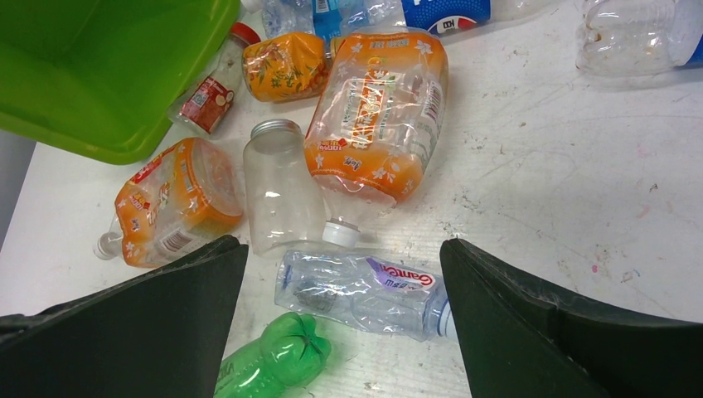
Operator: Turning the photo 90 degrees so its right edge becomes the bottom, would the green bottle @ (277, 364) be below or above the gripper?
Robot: Above.
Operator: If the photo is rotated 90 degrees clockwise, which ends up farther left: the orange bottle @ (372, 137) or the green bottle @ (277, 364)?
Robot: The green bottle.
